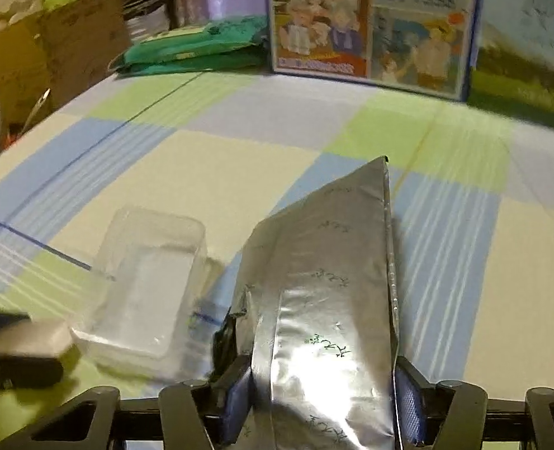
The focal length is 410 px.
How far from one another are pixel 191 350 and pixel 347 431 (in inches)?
4.81

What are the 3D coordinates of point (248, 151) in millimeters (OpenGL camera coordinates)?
(-24, 62, -349)

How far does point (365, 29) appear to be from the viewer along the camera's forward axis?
397mm

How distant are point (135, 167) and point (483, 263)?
0.933 ft

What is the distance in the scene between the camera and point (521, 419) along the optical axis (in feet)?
0.241

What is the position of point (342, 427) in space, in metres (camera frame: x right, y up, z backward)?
(0.018, -0.058, -0.109)

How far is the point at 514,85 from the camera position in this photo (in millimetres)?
355

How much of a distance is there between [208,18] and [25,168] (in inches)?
50.44

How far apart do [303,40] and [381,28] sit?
8.9 centimetres

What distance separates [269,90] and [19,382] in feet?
1.220

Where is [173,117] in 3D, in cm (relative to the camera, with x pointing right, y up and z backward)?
(-10.7, 11.2, -41.5)

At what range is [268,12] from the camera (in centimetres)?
42.9

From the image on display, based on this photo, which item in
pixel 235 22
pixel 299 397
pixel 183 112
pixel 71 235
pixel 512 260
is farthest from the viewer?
pixel 235 22

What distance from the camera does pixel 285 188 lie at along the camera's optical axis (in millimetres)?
307

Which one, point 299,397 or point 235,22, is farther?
point 235,22

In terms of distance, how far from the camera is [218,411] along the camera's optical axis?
0.092m

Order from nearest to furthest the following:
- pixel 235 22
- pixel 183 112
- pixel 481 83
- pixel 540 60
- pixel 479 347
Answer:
1. pixel 479 347
2. pixel 540 60
3. pixel 481 83
4. pixel 183 112
5. pixel 235 22

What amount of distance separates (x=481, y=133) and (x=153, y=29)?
1.301 meters

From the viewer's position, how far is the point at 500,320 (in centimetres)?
20.3

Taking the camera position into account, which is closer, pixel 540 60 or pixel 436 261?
pixel 436 261

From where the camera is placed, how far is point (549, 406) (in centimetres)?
6.9

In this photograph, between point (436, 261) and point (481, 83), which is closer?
point (436, 261)

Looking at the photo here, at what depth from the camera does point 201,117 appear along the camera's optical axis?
40.6 cm
